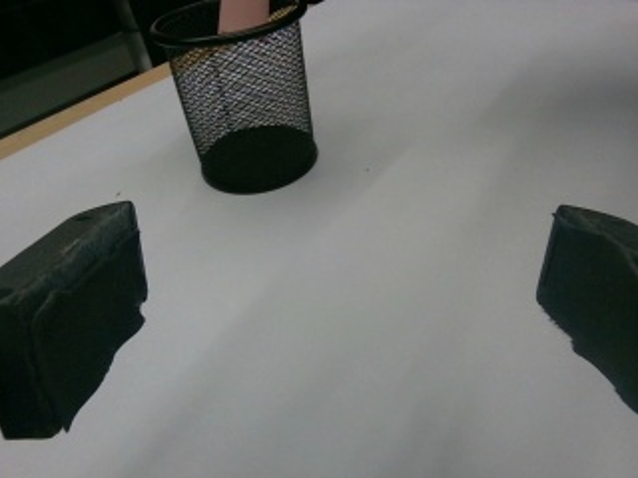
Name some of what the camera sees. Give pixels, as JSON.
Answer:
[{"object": "mesh cup", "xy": [244, 110]}]

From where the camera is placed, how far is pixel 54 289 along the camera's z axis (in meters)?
0.068

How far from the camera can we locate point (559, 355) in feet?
0.563

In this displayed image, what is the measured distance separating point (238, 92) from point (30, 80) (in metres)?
1.656

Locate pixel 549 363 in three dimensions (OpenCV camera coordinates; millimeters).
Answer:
(90, 49, 169)

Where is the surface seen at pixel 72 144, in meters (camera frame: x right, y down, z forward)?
(-0.213, -0.082, 0.368)

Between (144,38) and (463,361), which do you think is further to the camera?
(144,38)

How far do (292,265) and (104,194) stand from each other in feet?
0.527

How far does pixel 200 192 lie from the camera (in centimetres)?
28.9

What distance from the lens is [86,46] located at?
1.615 m

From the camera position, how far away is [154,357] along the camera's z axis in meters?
0.190

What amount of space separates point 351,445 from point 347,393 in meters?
0.020

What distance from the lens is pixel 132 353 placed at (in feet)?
0.635

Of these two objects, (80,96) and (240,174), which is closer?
(240,174)

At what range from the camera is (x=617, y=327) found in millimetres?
72

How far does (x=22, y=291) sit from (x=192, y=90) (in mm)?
206

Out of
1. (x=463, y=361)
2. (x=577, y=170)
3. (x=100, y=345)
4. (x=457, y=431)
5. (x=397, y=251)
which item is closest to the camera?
(x=100, y=345)

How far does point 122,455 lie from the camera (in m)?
0.158
